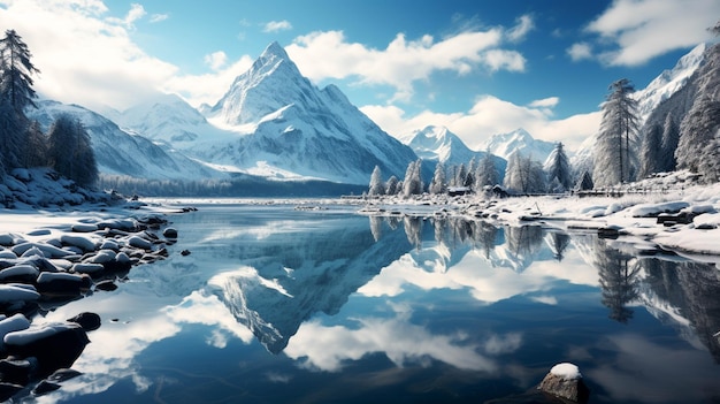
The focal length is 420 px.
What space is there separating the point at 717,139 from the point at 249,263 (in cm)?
4145

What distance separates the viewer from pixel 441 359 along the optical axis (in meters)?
9.78

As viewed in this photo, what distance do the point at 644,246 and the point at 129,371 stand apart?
27.5 m

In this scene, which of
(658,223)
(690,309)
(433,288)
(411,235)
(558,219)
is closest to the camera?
(690,309)

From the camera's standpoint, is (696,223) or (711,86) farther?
(711,86)

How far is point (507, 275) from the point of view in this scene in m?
19.7

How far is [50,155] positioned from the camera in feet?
218

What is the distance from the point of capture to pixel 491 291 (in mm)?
16594

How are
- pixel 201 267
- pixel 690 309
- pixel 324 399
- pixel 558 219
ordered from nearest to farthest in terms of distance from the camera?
pixel 324 399 < pixel 690 309 < pixel 201 267 < pixel 558 219

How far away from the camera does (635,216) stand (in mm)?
34812

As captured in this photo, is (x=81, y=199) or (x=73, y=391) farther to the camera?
(x=81, y=199)

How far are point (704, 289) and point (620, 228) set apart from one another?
744 inches

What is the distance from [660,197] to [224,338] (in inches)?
1617

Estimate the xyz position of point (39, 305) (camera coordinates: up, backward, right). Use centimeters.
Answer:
(-338, -1365, -1046)

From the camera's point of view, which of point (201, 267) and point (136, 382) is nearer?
point (136, 382)

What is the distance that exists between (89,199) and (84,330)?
5565cm

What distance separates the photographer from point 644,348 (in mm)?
10039

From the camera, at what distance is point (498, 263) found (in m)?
23.0

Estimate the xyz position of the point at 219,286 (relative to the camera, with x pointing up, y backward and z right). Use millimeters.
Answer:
(-3615, -18000, -6066)

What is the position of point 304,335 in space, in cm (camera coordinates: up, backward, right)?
(-380, -1191, -159)

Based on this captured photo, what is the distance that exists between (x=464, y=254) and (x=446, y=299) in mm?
11006

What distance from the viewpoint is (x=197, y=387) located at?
8.52 meters

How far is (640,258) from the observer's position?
21656 mm
